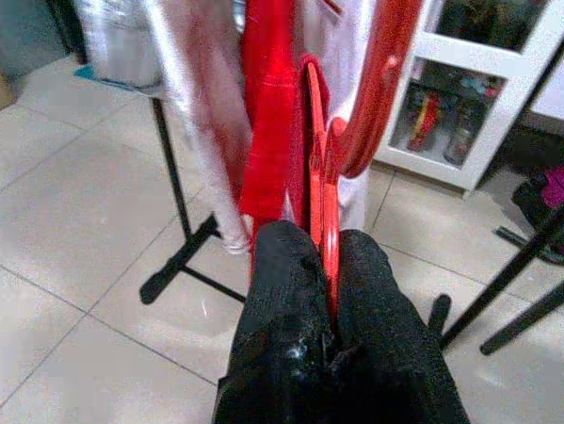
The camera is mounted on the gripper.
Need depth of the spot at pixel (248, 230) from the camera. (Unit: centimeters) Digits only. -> 53.9
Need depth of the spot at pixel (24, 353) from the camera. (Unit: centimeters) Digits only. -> 85.3
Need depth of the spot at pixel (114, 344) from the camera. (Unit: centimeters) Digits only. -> 86.8
